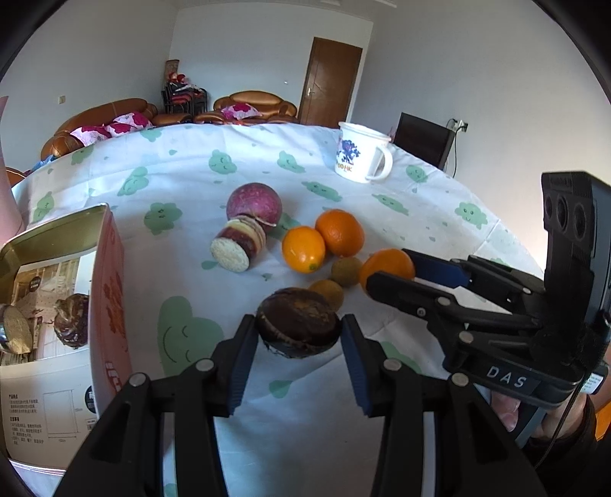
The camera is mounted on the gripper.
Would it be correct to say the white mug at [361, 147] sits farther from the lens than the orange at [302, 242]?
(A) yes
(B) no
Answer: A
Cutting away the image from the top down, is the white mug at [361, 147] gone before the orange at [302, 242]?
(A) yes
(B) no
Answer: A
